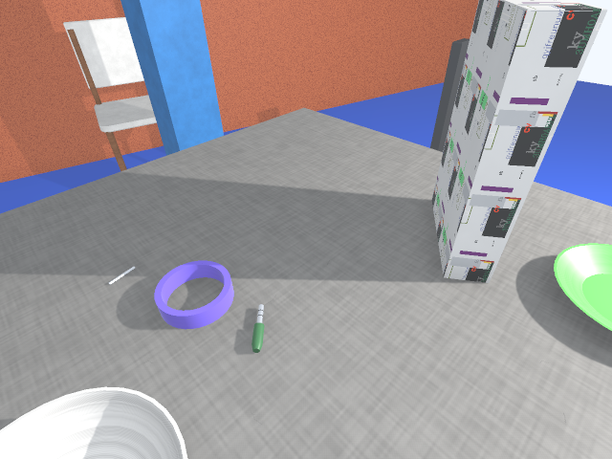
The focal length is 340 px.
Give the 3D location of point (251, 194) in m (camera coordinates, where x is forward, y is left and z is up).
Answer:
(0.636, 0.100, 0.064)

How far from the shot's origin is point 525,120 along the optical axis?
1.059 ft

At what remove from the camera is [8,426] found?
280mm

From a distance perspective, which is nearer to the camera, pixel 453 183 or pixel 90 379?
pixel 90 379

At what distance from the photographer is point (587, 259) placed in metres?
0.461

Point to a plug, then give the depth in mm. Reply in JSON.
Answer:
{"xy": [258, 331], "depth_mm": 386}

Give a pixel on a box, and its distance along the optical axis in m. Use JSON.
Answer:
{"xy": [505, 122], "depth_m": 0.327}

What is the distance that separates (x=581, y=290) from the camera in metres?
0.431

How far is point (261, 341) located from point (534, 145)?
0.341 metres

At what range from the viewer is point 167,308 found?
0.399 metres

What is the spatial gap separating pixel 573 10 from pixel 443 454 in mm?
375

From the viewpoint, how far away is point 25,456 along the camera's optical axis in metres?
0.284

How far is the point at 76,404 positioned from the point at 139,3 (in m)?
1.234

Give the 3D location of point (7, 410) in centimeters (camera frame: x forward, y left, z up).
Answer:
(33.5, 29.0, -17.6)

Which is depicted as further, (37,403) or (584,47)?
(37,403)

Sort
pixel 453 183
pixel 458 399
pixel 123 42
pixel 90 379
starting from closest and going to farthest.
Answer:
pixel 458 399 → pixel 90 379 → pixel 453 183 → pixel 123 42

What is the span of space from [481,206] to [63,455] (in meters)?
0.466

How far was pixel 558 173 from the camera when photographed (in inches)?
82.42

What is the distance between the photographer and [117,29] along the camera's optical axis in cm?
177.3
